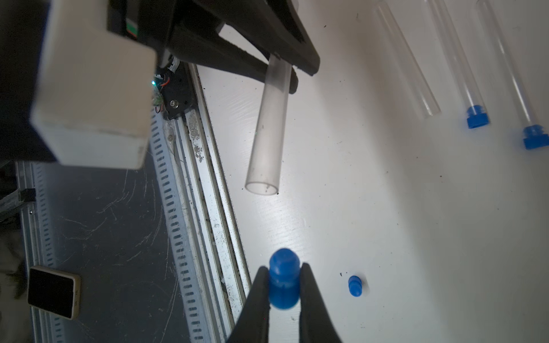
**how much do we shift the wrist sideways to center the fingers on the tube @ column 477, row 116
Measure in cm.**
It's 21.0 centimetres right.

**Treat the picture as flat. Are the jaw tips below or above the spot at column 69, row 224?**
In the picture, the jaw tips are below the spot at column 69, row 224.

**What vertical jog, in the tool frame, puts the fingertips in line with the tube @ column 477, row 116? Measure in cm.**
Move 4.3 centimetres up.

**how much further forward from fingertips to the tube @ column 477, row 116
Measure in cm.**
It's 14.5 centimetres.

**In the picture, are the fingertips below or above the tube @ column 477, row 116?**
The fingertips appear below the tube @ column 477, row 116 in the picture.

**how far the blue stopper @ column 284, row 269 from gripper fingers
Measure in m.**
0.015 metres from the fingertips.

